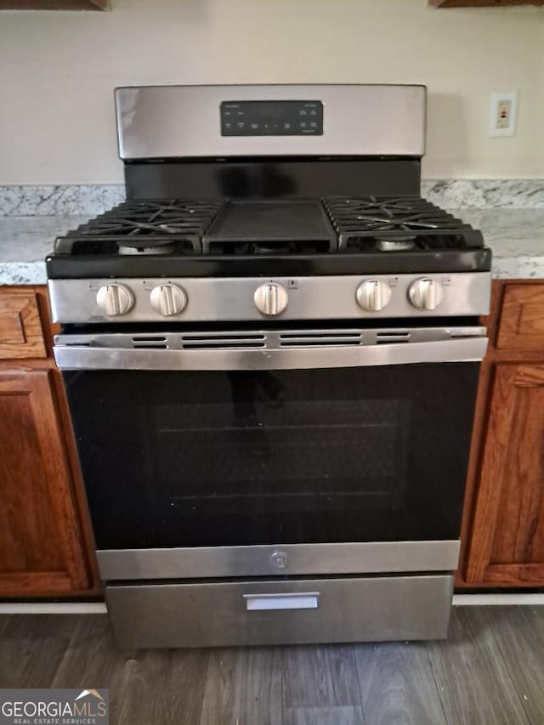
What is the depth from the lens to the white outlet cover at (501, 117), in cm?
145.3
